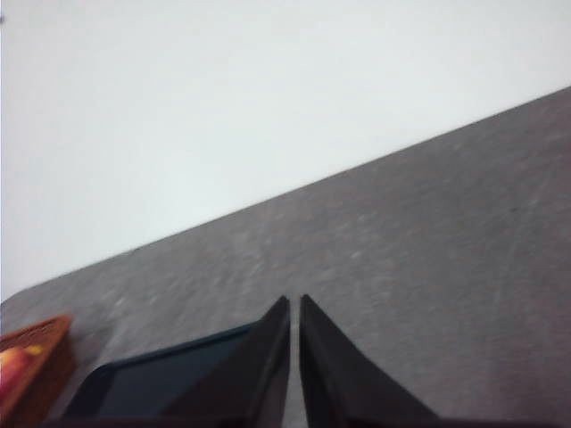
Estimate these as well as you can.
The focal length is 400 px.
Operator: What forward advance puts the fingertips level with the black tray located at <151, 383>?
(A) 12.1 cm
(B) 25.2 cm
(C) 36.5 cm
(D) 17.5 cm
Robot: (B) 25.2 cm
Operator: The black tray located at <151, 383> sits on which side of the fingers, left or right?
(A) left
(B) right
Robot: (A) left
Operator: Is the black tray located at <151, 383> higher or lower than the gripper's aim point in the wrist camera, and by what distance?
(A) 27.4 cm up
(B) 27.4 cm down
Robot: (B) 27.4 cm down
